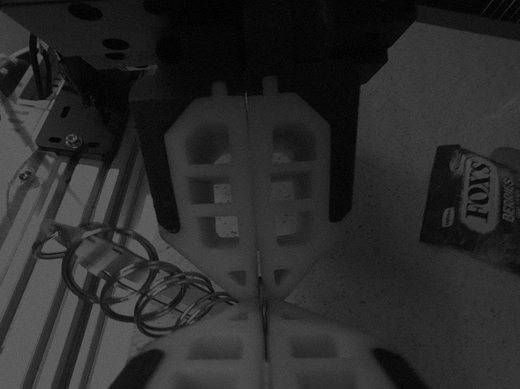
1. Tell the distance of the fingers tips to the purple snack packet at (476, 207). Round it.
roughly 0.31 meters
